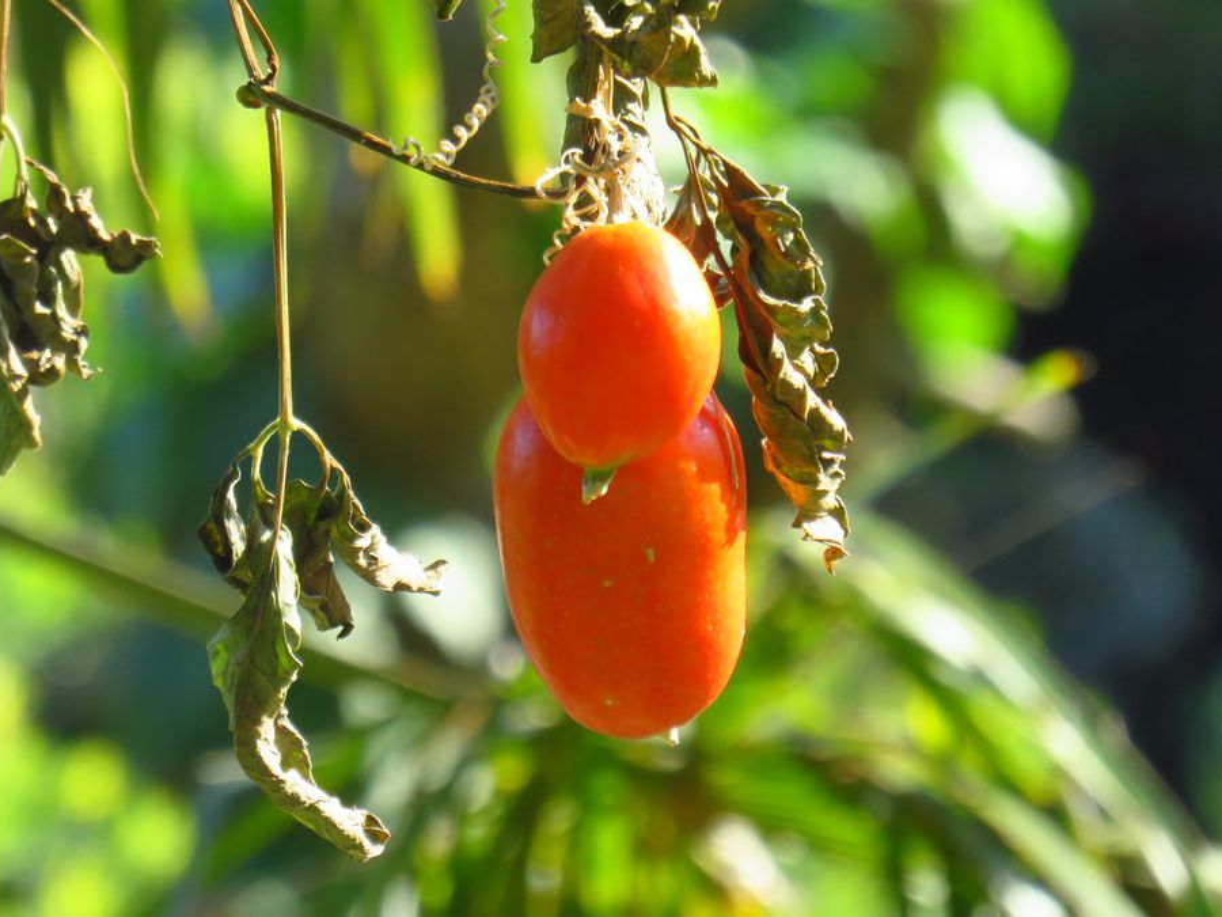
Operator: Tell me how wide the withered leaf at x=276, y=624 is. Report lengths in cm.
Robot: 3.5 cm.
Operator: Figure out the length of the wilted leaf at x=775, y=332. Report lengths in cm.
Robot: 6.9 cm.
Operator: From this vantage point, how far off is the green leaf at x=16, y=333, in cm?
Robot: 45.0 cm.
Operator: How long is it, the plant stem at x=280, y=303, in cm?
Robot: 6.3 cm.
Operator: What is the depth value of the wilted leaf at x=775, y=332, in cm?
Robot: 42.8 cm.
